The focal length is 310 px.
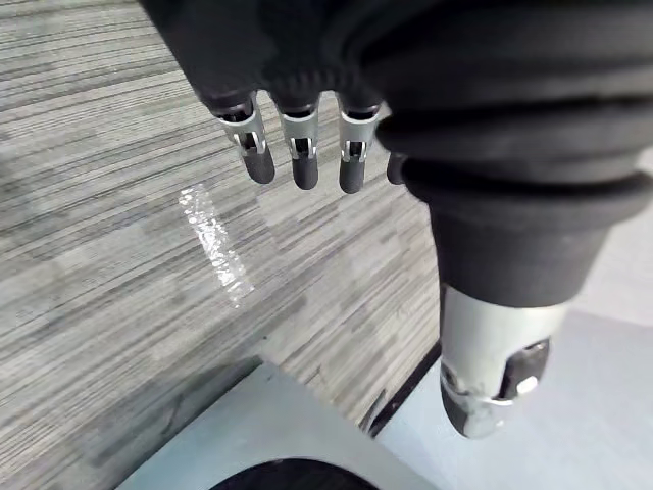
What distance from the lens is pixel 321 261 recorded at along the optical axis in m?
0.787

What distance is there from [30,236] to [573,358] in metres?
1.491

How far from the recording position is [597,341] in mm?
1117

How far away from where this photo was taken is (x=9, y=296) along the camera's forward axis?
1.390 ft

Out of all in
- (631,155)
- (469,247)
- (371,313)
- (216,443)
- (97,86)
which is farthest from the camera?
(371,313)

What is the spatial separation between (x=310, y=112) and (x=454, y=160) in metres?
0.089

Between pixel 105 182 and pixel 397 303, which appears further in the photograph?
pixel 397 303

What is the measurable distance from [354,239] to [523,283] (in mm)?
776

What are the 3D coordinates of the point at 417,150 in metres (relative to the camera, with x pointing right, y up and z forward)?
(0.021, 0.026, 0.076)

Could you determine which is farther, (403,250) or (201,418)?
(403,250)

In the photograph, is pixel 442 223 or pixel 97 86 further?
pixel 97 86

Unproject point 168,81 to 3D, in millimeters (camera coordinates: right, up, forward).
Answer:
(-277, 289, 516)

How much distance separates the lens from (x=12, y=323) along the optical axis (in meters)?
0.428

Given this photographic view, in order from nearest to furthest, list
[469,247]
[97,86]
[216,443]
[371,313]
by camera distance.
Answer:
[469,247] → [97,86] → [216,443] → [371,313]

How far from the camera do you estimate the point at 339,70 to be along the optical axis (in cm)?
6.2

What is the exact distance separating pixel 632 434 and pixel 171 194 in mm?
1314

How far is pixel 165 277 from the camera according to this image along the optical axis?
21.71 inches

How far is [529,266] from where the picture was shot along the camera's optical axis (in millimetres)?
77

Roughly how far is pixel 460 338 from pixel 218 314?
0.596 m

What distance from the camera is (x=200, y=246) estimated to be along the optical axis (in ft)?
1.916

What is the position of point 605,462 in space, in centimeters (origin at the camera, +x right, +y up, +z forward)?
(72.9, -56.1, 81.2)

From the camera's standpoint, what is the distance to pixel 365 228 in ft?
2.890

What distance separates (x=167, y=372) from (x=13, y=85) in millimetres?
488
